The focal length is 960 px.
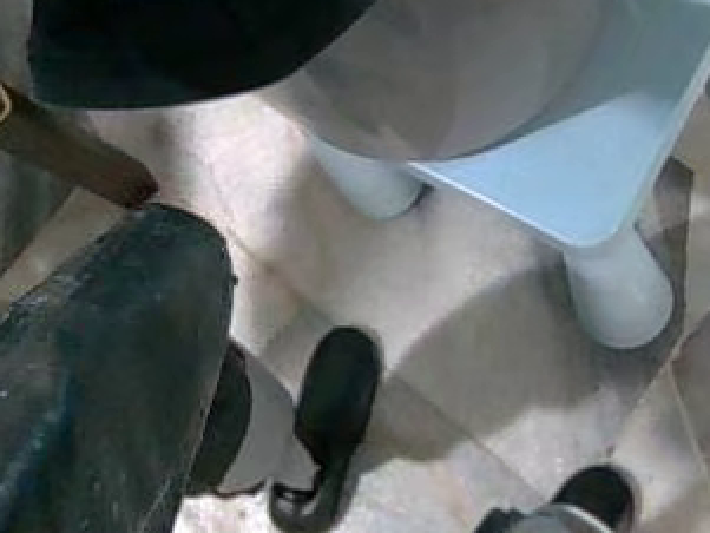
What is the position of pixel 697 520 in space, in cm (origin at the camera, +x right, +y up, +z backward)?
(27.1, -20.1, -74.1)

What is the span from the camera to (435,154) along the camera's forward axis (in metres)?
0.585

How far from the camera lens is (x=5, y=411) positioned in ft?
0.226

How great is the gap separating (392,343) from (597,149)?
12.94 inches

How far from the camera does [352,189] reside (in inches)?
33.49

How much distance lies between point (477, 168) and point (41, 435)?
0.554 meters

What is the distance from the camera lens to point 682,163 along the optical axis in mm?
801

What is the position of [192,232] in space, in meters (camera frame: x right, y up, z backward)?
(-0.016, 0.003, -0.098)

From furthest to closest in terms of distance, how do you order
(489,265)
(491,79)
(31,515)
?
1. (489,265)
2. (491,79)
3. (31,515)

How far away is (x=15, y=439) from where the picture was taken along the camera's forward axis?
67 millimetres

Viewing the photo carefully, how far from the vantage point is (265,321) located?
90.7 centimetres

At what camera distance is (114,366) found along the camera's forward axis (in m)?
0.077

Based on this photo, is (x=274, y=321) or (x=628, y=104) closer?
(x=628, y=104)

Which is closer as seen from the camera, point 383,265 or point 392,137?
point 392,137

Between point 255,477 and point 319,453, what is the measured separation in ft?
0.721

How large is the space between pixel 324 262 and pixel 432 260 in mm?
105

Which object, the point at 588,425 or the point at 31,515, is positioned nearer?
the point at 31,515

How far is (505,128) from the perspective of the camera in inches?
23.32

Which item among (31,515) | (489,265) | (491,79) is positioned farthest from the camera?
(489,265)

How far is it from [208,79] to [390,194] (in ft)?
1.779

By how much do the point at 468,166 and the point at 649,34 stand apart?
14.5 cm

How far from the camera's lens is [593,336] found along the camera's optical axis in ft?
2.559

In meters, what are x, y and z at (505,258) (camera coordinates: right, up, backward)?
(0.135, 0.007, -0.836)
